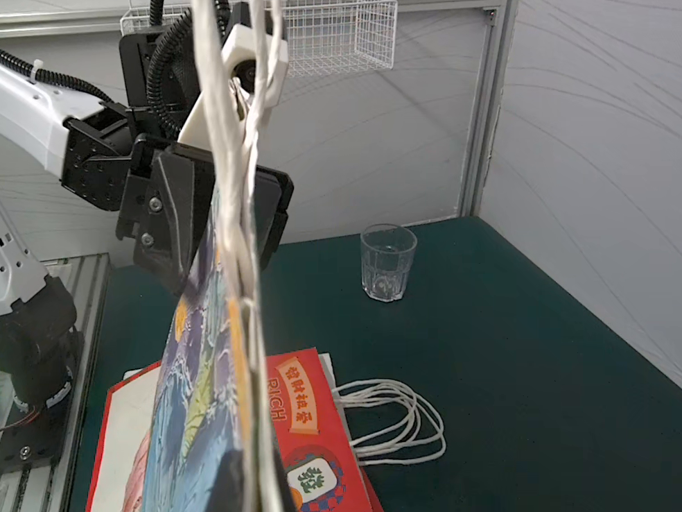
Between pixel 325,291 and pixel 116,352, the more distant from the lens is pixel 325,291.
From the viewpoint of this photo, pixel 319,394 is 22.1 in away.
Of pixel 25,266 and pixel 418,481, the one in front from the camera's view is pixel 25,266.
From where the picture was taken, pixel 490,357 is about 27.8 in away.
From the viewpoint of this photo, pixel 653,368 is 28.6 in away.
